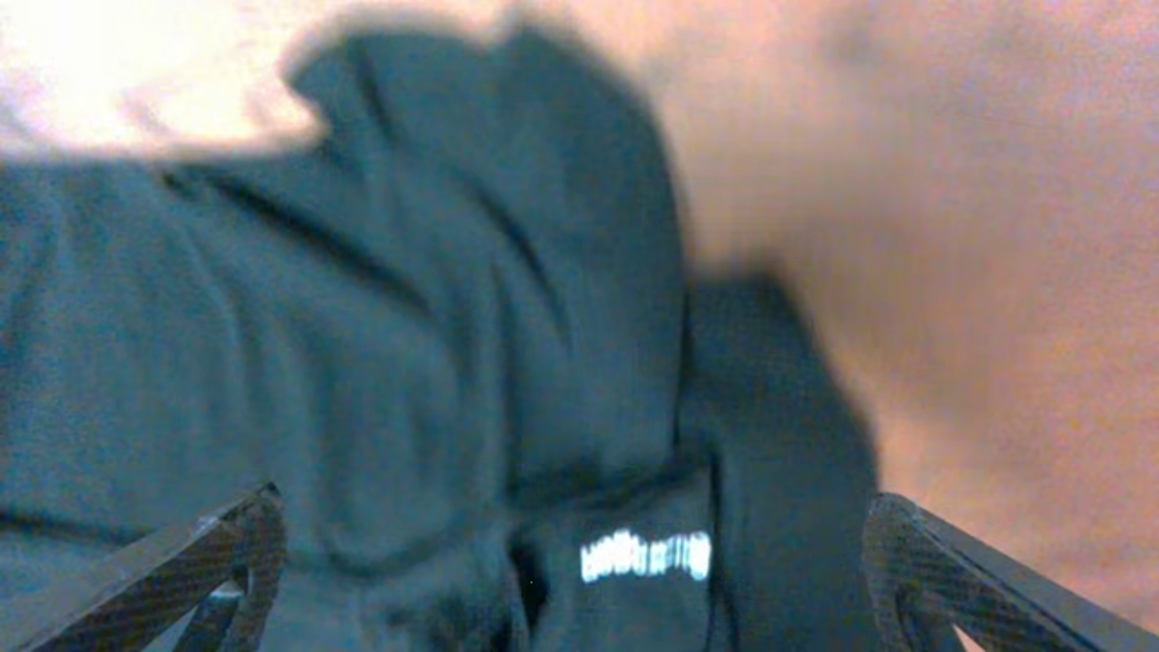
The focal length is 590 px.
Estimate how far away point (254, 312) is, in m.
0.318
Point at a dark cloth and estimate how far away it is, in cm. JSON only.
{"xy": [375, 317], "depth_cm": 30.3}
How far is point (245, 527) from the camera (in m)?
0.086
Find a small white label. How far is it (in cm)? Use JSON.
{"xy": [622, 555], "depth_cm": 24.5}
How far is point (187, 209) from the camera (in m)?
0.345
